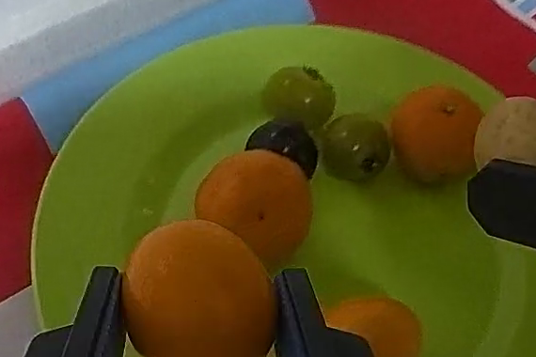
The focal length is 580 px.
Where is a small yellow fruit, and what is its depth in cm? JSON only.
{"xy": [521, 130], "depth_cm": 11.6}
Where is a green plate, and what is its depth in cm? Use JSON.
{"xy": [511, 320], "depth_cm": 18.2}
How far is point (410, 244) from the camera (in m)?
0.211
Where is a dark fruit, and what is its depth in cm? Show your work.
Pixel: (286, 138)
Endpoints: (257, 128), (317, 157)
Apparent span = sqrt((317 - 257)^2 + (157 - 128)^2) = 67 px
Physical span: about 2.6 cm
Depth = focal length * physical span / apparent span = 580 * 2.6 / 67 = 22.5 cm
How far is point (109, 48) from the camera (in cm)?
26.2
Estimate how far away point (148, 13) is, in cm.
26.7
